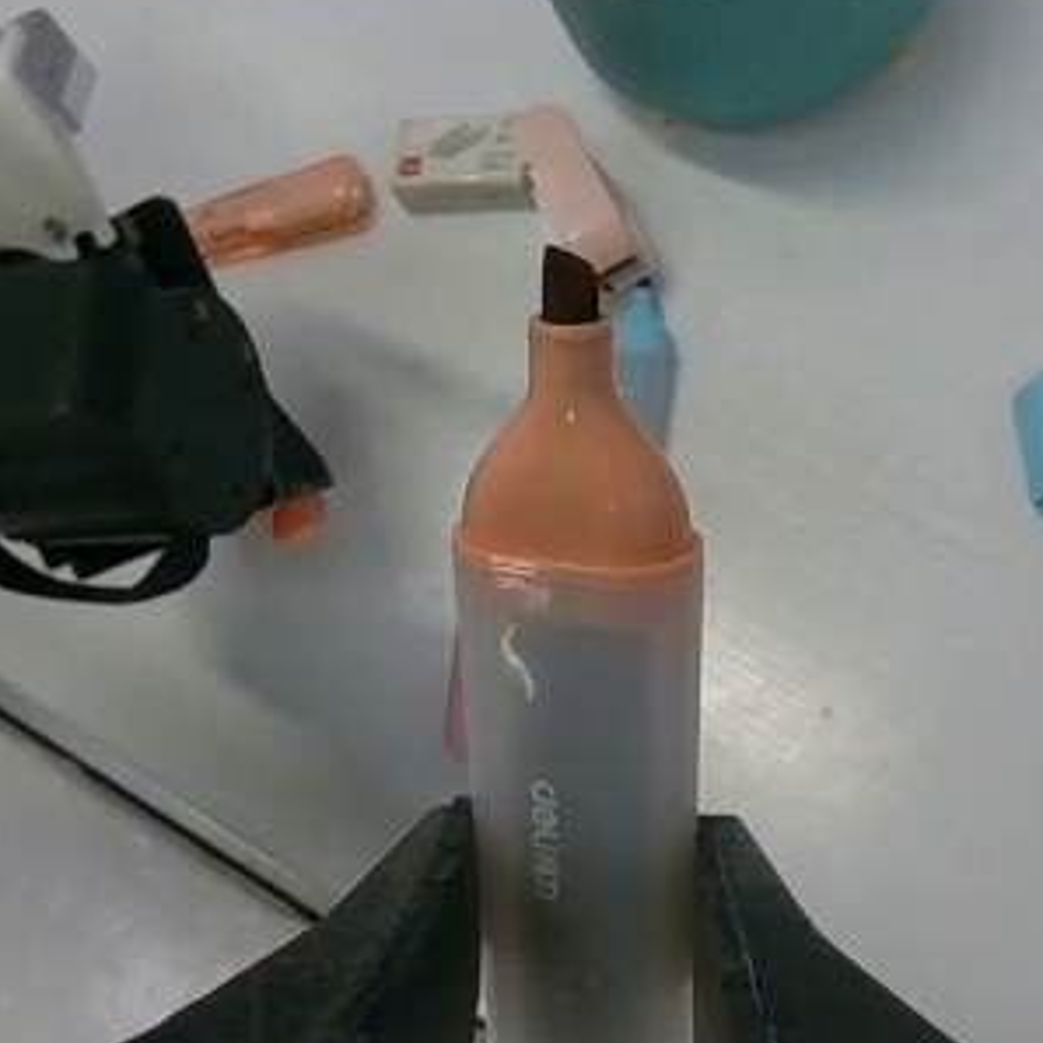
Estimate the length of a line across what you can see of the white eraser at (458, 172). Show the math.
True size: about 3.4 cm
Opposite edges: (455, 116), (461, 207)
Size in pixels = sqrt((461 - 455)^2 + (207 - 116)^2) = 91 px
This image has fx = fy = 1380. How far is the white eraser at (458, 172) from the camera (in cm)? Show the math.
Distance from the camera = focal length * true size / size in pixels = 1380 * 3.4 / 91 = 51.6 cm
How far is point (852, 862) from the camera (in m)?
0.435
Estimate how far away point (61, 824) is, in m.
0.500
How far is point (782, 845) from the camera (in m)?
0.441
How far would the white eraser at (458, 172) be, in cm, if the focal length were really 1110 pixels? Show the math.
Distance from the camera = focal length * true size / size in pixels = 1110 * 3.4 / 91 = 41.5 cm
